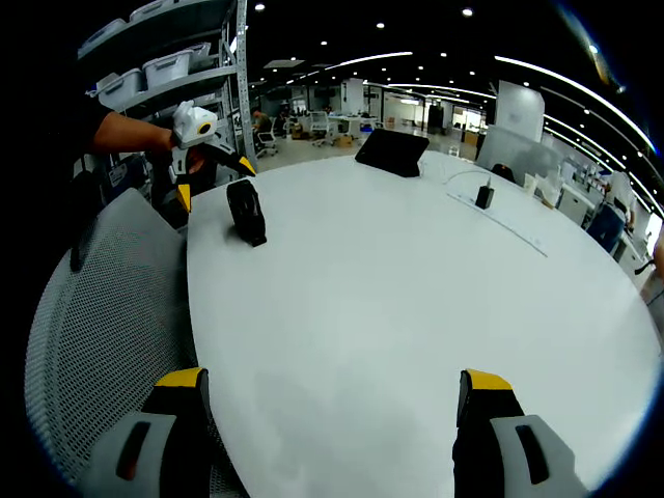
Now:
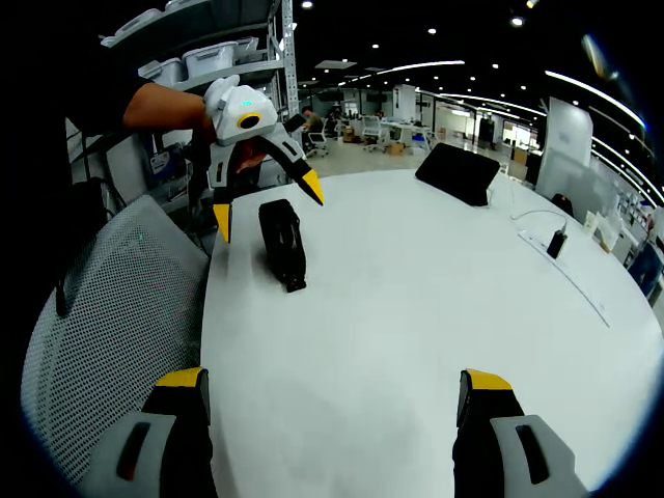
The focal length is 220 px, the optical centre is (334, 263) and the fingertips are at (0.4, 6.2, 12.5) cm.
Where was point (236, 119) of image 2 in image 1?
[196, 127]
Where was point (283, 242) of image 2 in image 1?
[247, 207]
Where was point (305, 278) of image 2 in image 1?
[266, 235]
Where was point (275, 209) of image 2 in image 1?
[238, 188]
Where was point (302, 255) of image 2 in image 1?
[262, 219]
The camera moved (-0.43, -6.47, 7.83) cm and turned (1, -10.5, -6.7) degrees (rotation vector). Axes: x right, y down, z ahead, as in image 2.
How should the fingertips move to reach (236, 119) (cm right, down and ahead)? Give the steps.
Same point in image 1: (196, 127)
Lens distortion: too large to triangulate
Depth ≈ 18.4 cm
Right of the camera ≈ -10.7 cm
Down from the camera ≈ -15.6 cm
Offset = (right, down, depth) - fingertips = (-10.7, -15.6, 18.4) - (0.4, 6.2, 12.5) = (-11.1, -21.8, 5.9) cm
Between the fingers? no
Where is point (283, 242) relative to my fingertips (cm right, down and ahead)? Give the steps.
Same point in image 1: (247, 207)
Lens distortion: too large to triangulate
Depth ≈ 25.3 cm
Right of the camera = (x - centre x) · depth / focal length = (283 - 334) · 25.3 / 220 = -5.9 cm
Down from the camera = (y - centre y) · depth / focal length = (242 - 263) · 25.3 / 220 = -2.4 cm
Offset = (right, down, depth) - fingertips = (-5.9, -2.4, 25.3) - (0.4, 6.2, 12.5) = (-6.3, -8.6, 12.8) cm
Between the fingers? no
